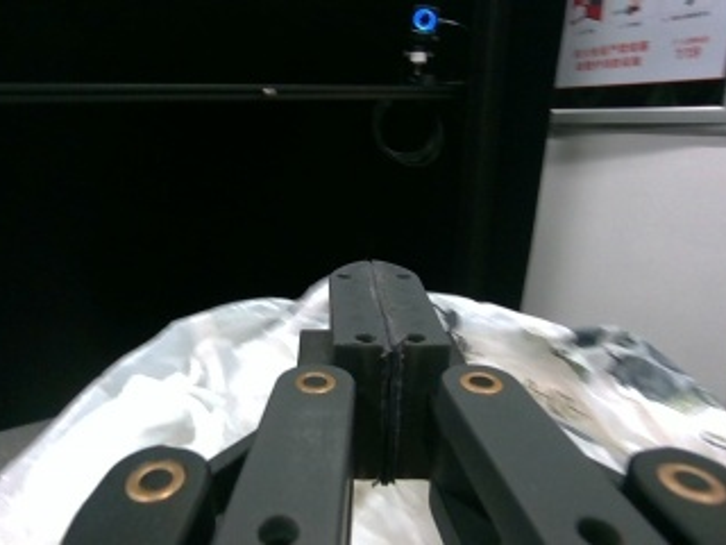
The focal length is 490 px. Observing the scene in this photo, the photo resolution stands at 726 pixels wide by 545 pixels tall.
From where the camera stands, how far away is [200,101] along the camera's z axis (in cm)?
118.7

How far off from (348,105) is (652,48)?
0.830m

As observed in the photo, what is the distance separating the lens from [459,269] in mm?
1685

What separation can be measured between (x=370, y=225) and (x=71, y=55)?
915mm

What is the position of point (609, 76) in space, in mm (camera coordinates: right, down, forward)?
(714, -572, 1482)

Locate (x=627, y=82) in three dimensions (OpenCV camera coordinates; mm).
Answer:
(747, -538, 1448)

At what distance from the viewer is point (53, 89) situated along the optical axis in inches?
39.98

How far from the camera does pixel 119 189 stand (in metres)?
1.138

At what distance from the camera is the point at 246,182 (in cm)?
131.5

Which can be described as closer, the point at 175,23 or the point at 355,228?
the point at 175,23

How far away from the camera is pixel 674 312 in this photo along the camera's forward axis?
1464mm

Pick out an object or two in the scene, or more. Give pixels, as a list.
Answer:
- bag (189, 375)

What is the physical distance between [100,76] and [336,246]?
782 mm

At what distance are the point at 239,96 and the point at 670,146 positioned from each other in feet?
3.821

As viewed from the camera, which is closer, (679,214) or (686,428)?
(686,428)

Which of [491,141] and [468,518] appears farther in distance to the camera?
[491,141]

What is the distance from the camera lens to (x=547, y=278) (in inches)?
70.67

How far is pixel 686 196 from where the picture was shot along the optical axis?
1.387 metres
